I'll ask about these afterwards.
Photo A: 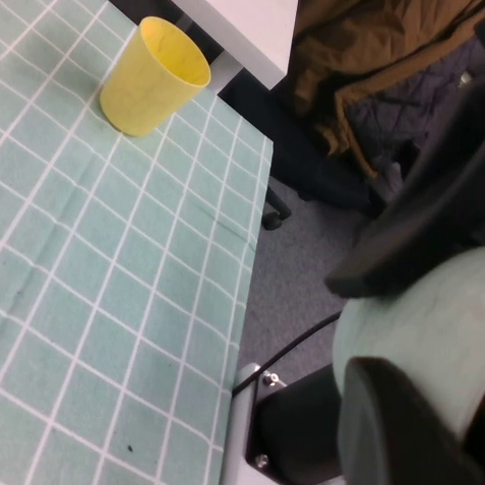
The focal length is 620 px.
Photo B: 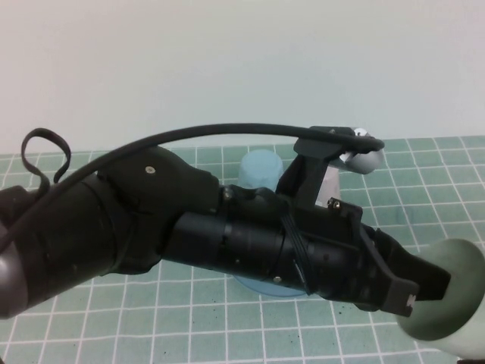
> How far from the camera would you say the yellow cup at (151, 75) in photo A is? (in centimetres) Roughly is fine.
51cm
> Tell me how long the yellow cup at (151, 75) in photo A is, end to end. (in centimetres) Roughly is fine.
10cm
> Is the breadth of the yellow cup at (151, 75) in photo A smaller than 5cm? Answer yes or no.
no
